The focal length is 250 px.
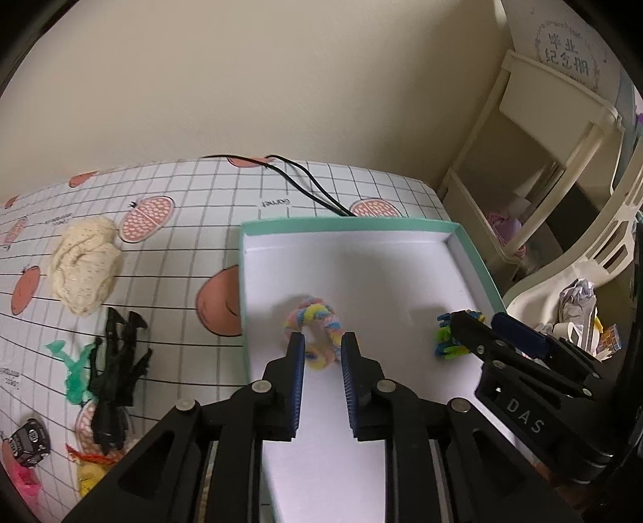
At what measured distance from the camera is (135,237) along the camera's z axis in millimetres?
195

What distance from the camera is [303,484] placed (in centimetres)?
11.8

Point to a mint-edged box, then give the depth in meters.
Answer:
[466, 246], 0.234 meters

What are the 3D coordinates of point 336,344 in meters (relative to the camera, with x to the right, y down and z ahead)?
(0.010, 0.042, 0.150)

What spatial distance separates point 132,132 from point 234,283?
1.111 feet

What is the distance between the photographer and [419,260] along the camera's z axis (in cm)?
23.8

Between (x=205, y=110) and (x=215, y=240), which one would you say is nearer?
(x=215, y=240)

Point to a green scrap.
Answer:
[74, 368]

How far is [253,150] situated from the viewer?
34.4 centimetres

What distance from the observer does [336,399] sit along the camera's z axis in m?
0.155

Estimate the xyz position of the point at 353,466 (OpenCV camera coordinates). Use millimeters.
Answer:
(22, 128, 129)

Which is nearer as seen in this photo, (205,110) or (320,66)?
(320,66)

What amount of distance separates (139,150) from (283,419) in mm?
446

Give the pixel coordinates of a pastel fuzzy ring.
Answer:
(316,330)

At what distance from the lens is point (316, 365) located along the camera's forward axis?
0.149 m

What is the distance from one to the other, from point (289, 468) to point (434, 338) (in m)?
0.155

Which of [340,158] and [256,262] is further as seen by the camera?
[340,158]

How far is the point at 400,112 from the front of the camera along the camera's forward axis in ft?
1.011

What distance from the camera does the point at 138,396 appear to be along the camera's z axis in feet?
0.414

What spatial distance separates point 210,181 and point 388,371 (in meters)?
0.271

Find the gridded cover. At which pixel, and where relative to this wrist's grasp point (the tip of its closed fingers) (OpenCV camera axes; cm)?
(193, 189), offset (-14.4, -13.4, 11.3)
